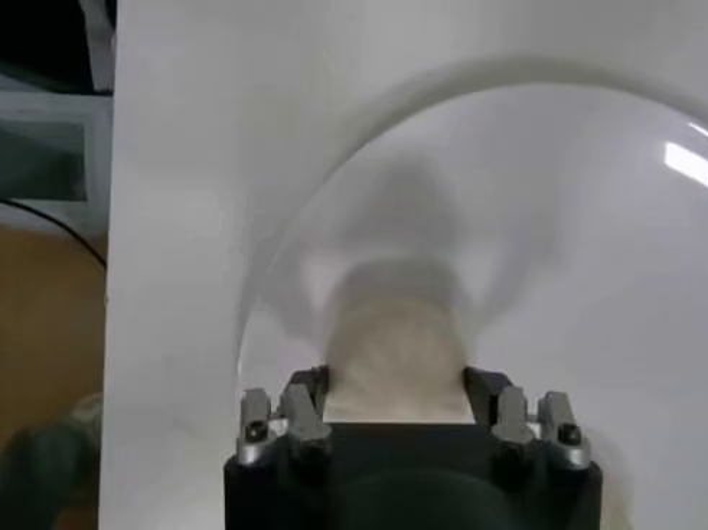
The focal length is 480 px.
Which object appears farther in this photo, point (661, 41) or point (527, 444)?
point (661, 41)

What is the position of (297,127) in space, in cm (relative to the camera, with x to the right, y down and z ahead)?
(-3.0, -7.3, 25.8)

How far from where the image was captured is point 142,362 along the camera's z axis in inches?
10.21

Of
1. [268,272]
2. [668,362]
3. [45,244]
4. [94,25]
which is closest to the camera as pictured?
[268,272]

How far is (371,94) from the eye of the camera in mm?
257

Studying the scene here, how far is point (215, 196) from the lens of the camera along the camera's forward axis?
0.848 feet

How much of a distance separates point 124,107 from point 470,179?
0.186 m

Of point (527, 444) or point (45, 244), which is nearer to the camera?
point (527, 444)

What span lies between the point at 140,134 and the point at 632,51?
270 millimetres

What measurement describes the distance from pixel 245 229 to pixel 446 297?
11.3 cm

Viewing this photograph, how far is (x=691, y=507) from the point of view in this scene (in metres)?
0.254

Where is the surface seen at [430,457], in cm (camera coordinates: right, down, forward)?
(2.5, 6.3, 15.5)

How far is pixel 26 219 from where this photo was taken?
82.6 cm

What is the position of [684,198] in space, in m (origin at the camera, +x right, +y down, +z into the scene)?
(0.173, -0.035, 0.242)

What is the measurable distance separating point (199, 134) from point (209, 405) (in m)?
0.145

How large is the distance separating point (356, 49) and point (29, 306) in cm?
106.1

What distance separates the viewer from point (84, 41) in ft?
2.395

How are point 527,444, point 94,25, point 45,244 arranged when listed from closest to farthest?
point 527,444 < point 94,25 < point 45,244

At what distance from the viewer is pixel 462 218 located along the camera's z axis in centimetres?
24.7

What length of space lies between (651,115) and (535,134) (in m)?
0.057

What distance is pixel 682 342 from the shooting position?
253 mm

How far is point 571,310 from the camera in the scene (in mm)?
254

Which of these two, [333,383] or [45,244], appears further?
[45,244]
